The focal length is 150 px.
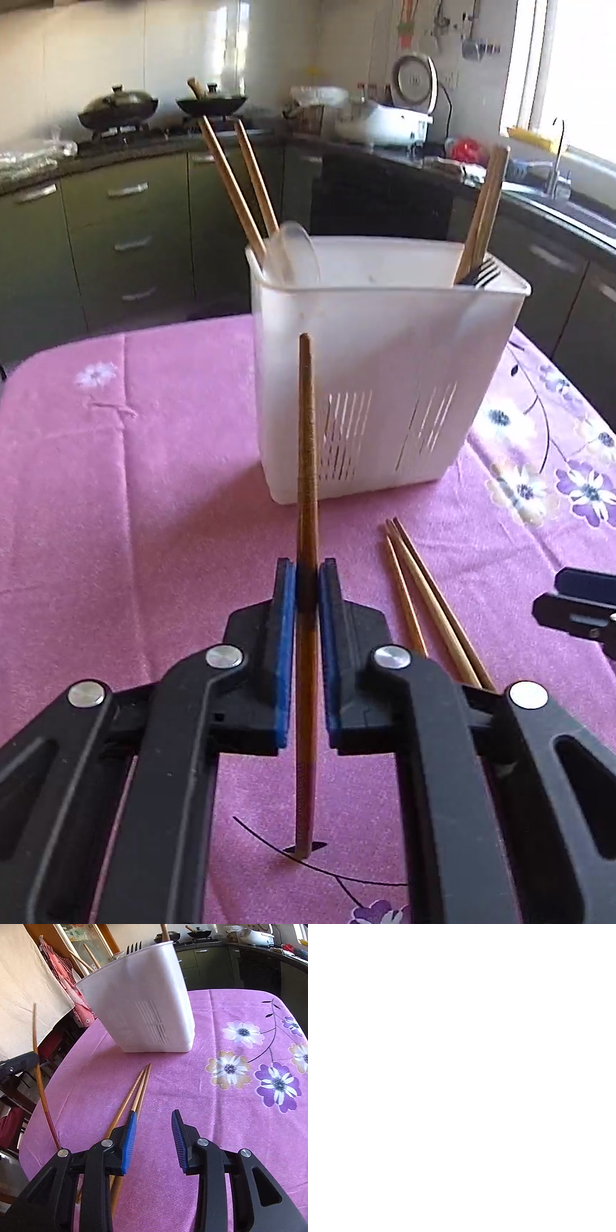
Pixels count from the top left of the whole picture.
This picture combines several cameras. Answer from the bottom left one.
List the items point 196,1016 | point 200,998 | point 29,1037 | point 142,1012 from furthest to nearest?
point 29,1037
point 200,998
point 196,1016
point 142,1012

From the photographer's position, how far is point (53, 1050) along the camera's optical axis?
1.447 metres

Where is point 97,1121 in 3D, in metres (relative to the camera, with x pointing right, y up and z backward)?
(-0.084, -0.065, -0.198)

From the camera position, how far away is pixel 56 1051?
1493 mm

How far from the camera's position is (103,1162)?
0.061 meters

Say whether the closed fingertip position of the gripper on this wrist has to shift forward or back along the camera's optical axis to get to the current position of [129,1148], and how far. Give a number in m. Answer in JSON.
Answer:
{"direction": "back", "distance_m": 0.047}

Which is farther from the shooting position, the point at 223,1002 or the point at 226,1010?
the point at 223,1002

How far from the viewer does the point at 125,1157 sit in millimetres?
69

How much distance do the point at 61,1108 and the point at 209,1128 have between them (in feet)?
0.876

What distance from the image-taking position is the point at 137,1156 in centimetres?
14.9

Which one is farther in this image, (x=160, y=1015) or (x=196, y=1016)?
(x=196, y=1016)

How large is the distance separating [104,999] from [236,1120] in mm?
221

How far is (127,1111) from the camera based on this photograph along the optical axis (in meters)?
0.192

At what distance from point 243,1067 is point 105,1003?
20.6 centimetres

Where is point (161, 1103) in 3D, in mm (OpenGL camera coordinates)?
(9, -31, -181)

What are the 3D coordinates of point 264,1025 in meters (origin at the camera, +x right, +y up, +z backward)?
(0.198, 0.094, -0.193)

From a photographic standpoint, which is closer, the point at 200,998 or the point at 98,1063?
the point at 98,1063

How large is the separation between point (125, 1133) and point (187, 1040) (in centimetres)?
15.7

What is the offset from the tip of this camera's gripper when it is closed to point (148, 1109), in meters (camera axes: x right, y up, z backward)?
(-0.005, -0.001, -0.053)

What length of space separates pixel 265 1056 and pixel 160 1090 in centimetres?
16.0

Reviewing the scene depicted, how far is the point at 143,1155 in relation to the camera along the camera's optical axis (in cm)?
14.7

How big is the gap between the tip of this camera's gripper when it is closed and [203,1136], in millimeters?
58

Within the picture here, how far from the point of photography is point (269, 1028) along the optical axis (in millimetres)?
186

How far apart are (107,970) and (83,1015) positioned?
1.119 metres

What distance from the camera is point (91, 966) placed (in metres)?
0.943

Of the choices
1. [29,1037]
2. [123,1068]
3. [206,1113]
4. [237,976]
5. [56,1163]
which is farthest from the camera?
[237,976]

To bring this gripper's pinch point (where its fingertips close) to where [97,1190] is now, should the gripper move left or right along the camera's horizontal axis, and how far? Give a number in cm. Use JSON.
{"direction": "left", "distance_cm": 2.2}
